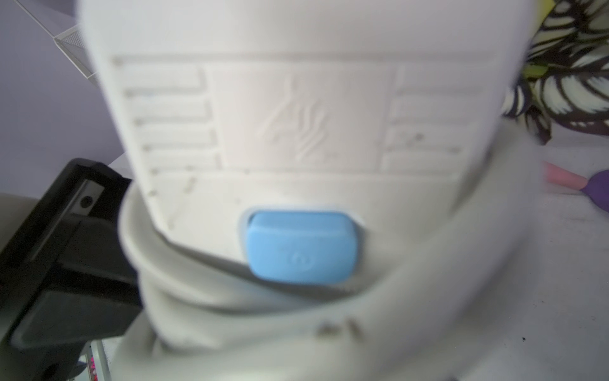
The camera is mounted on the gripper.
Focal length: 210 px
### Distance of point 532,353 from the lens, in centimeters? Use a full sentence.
The depth of point 532,353 is 22.5 cm.

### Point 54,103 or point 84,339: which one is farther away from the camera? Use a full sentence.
Of point 54,103 and point 84,339, the more remote from the camera is point 54,103.

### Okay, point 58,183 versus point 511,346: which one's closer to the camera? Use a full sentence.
Comparing how far point 58,183 and point 511,346 are from the camera, the nearer is point 58,183.

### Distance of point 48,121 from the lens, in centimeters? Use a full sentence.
From the viewpoint of this photo, point 48,121 is 50.8 cm away.

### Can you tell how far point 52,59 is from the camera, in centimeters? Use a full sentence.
The z-distance from the camera to point 52,59 is 46.5 cm.

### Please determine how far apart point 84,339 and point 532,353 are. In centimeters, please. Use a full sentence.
Point 532,353 lies at a distance from point 84,339 of about 37.7 cm.

